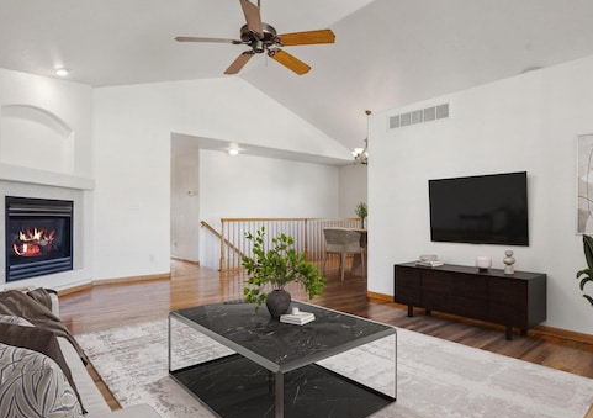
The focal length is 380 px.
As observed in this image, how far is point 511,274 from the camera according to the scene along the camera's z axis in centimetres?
347

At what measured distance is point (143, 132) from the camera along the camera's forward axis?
21.1 feet

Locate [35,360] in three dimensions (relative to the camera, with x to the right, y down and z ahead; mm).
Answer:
(-754, 440, 1090)

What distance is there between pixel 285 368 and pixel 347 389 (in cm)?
85

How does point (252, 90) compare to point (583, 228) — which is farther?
point (252, 90)

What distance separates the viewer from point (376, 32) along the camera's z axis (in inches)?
207

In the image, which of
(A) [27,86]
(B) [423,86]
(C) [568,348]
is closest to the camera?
(C) [568,348]

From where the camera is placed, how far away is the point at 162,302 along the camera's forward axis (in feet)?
15.4

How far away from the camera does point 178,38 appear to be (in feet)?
11.6

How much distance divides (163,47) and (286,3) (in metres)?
1.71

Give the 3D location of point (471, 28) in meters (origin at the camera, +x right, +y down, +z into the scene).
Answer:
(2.12, -2.16, 4.61)

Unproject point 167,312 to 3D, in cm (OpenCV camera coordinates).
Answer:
(-145, 117, 422)

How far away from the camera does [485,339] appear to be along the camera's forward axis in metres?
3.30

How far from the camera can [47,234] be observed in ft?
17.2

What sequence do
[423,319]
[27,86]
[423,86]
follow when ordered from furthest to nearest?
[423,86]
[27,86]
[423,319]

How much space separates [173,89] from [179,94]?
129mm

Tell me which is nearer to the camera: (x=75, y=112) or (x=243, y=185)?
(x=75, y=112)

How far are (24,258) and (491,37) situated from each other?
21.1 feet

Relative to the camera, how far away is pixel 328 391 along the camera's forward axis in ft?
7.45

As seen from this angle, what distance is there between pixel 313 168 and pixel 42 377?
9522mm

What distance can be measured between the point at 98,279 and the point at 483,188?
5.58 meters

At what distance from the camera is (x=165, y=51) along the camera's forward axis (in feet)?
16.8

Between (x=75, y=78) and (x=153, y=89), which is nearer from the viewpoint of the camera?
(x=75, y=78)
